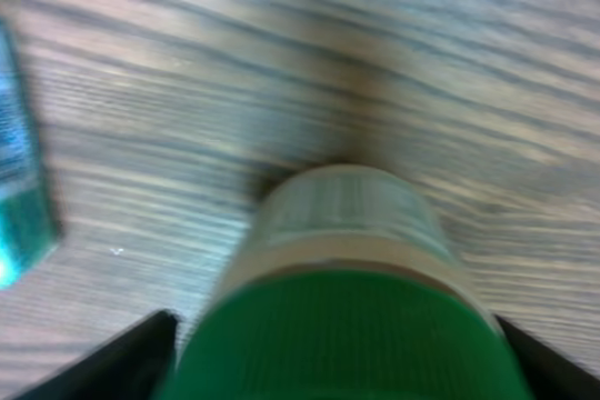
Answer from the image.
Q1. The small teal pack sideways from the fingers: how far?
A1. 3.9 in left to line up with the small teal pack.

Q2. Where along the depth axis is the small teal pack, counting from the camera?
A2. Its depth is about 4.3 in.

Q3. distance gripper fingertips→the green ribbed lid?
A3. 1.6 in.

